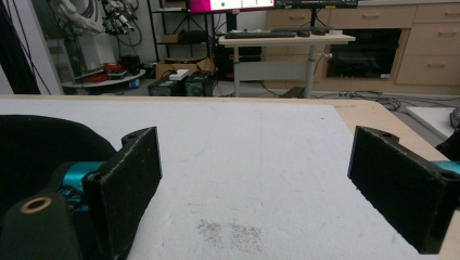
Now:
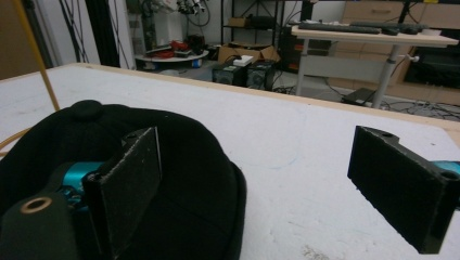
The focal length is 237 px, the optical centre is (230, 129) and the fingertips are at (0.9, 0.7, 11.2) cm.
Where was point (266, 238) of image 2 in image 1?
[164, 222]
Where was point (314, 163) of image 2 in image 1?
[220, 150]
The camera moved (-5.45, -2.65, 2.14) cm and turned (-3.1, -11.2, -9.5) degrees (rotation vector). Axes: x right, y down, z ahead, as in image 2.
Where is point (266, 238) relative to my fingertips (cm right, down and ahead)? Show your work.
Same point in image 1: (164, 222)
Lens distortion: small
Without the rotation = (164, 222) rotated by (3.1, 11.2, 9.5) degrees = (200, 197)
Disparity in x = 200 - 266 = -66 px
Pixels from centre = 200 - 230 = -30 px
Depth = (focal length * move right - pixels from centre * move ahead) / disparity = (237 * (-5.45) - (-30) * 2.14) / (-66) = (-1291.65 - (-64.2)) / (-66) = -1227.45 / (-66) = 18.6 cm
Right of the camera: about 2.9 cm
Down from the camera: about 8.7 cm
From the fingertips = (right, down, depth) - fingertips = (2.9, 8.7, 18.6) - (0.9, 0.7, 11.2) = (2.0, 8.0, 7.4) cm
Is that point where the fingertips would close? no
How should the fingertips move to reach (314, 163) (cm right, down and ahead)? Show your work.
Same point in image 1: (220, 150)
Lens distortion: small
Without the rotation = (220, 150) rotated by (3.1, 11.2, 9.5) degrees = (264, 139)
Disparity in x = 264 - 314 = -50 px
Pixels from centre = 264 - 230 = 34 px
Depth = (focal length * move right - pixels from centre * move ahead) / disparity = (237 * (-5.45) - 34 * 2.14) / (-50) = (-1291.65 - 72.76) / (-50) = -1364.41 / (-50) = 27.3 cm
Right of the camera = (x - centre x) * depth / focal length = (314 - 230) * 27.3 / 237 = 9.7 cm
Down from the camera = (y - centre y) * depth / focal length = (163 - 129) * 27.3 / 237 = 3.9 cm
From the fingertips = (right, down, depth) - fingertips = (9.7, 3.9, 27.3) - (0.9, 0.7, 11.2) = (8.8, 3.2, 16.1) cm
Is that point where the fingertips would close? no
